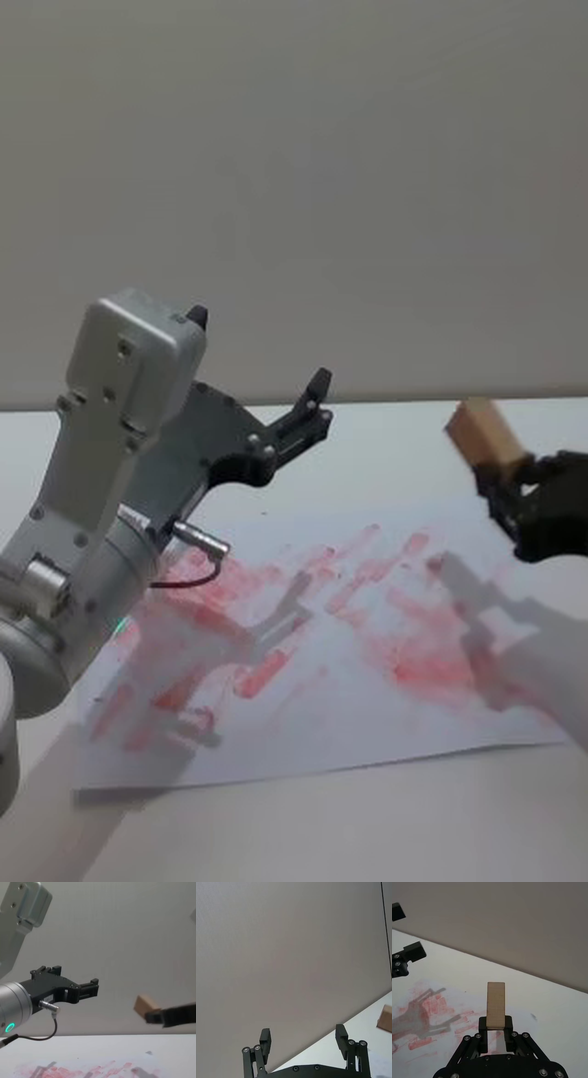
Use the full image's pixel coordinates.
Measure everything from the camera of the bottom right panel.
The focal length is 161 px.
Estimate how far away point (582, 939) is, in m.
0.293
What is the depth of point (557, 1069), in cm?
9.7
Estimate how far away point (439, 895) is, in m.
0.360
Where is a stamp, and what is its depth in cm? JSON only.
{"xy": [496, 1004], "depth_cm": 16.2}
